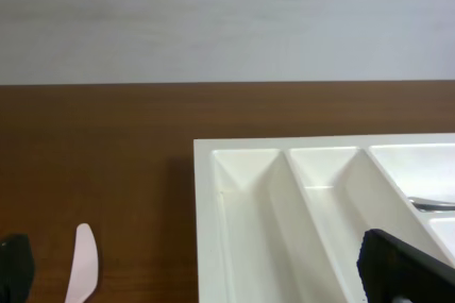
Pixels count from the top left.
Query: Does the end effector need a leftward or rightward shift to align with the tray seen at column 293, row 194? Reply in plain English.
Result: Relative to my fingers, the tray seen at column 293, row 194 is on my right.
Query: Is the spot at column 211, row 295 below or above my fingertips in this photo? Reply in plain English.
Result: In the photo, the spot at column 211, row 295 is below the fingertips.
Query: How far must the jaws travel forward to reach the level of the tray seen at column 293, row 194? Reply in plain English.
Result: Measured along the approach axis, the fingertips are short of the tray seen at column 293, row 194 by 0.185 meters.
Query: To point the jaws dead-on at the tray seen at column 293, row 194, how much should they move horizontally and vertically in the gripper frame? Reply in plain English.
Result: The alignment correction needed for the tray seen at column 293, row 194 in the gripper's frame is 0.087 meters to the right and 0.121 meters down.
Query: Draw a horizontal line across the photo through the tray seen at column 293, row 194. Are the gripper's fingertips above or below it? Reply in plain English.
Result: In the photo, the gripper's fingertips are below the tray seen at column 293, row 194.
